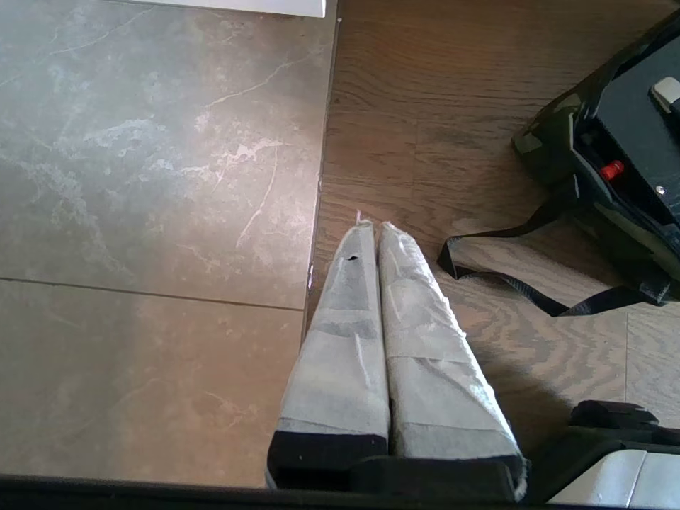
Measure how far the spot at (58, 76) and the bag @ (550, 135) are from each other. Best guess: 68.0 centimetres.
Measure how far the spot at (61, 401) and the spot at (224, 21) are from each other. Best guess: 58.1 centimetres.
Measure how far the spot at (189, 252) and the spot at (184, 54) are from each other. Best guess: 29.5 centimetres.
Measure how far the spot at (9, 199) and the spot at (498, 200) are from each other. Best guess: 68.4 centimetres.
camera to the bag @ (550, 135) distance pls It's 54.3 centimetres away.
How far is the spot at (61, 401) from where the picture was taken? Approximately 58.9 centimetres.
